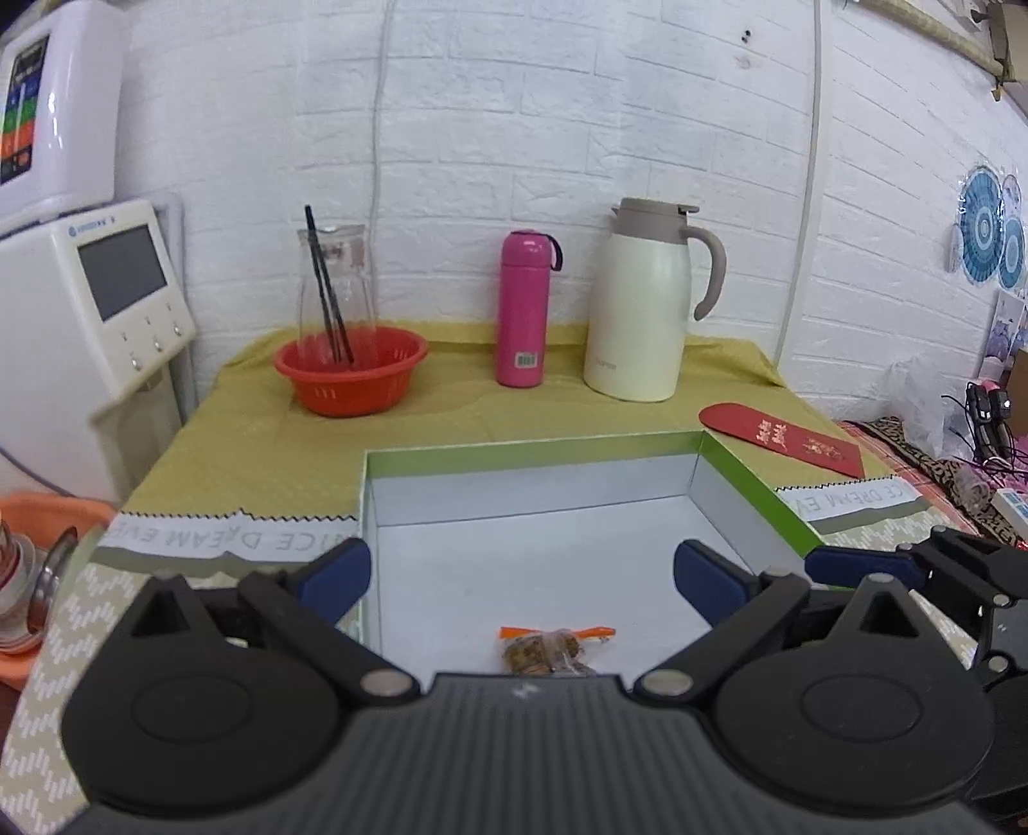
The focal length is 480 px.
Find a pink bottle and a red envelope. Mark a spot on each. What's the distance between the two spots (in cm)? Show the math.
Pink bottle: at (526, 250), depth: about 55.2 cm
Red envelope: at (765, 430), depth: about 55.5 cm
Difference across the image: about 37.3 cm
Depth difference = 55.5 - 55.2 = 0.3 cm
Distance = sqrt(difference across the image^2 + depth difference^2) = sqrt(37.3^2 + 0.3^2) = 37.3 cm
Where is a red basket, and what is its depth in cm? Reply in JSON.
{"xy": [326, 392], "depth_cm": 48.0}
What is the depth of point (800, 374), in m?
0.793
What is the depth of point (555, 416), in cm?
55.8
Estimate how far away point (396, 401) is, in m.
0.543
